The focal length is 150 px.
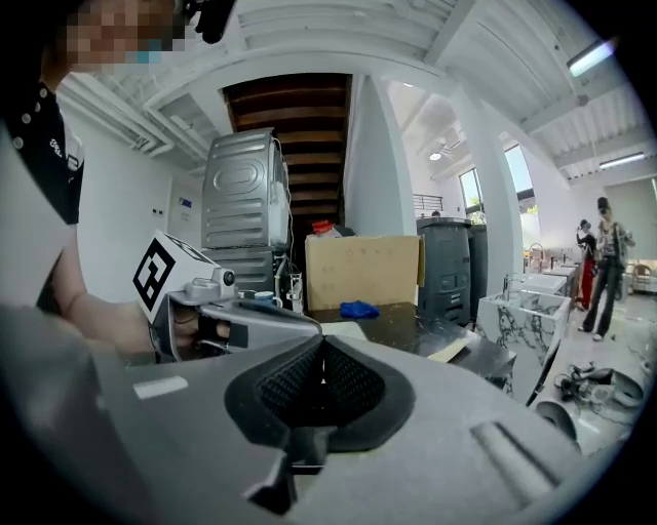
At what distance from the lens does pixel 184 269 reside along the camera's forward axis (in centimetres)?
11.6

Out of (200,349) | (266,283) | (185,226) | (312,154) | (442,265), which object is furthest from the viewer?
(185,226)

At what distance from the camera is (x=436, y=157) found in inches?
200.40

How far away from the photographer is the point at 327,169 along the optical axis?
1898 mm

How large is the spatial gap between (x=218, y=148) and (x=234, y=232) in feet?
2.14

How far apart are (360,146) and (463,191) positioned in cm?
679.9

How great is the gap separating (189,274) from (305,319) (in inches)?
4.88

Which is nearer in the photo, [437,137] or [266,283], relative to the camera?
[266,283]

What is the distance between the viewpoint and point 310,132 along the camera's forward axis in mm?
1462

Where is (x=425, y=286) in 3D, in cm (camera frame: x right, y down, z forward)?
(71.2, 19.4, 100.5)

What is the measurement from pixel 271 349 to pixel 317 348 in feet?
0.10

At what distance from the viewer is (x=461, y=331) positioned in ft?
1.10

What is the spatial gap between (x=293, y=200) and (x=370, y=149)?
1.32 metres

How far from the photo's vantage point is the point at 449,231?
3.192ft

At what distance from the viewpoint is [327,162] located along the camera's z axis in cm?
171.0

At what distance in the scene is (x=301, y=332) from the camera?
12.5cm

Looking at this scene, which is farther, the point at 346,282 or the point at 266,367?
the point at 346,282

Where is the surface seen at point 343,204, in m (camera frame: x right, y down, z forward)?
(0.277, -0.925, 2.507)

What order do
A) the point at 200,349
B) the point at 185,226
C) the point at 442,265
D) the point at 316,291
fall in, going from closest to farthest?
1. the point at 200,349
2. the point at 316,291
3. the point at 442,265
4. the point at 185,226

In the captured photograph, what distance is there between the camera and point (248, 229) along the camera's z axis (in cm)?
85.0

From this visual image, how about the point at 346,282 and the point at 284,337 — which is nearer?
the point at 284,337

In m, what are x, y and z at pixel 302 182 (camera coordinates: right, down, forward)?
(-0.327, -1.041, 1.938)

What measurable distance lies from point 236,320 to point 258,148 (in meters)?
1.13
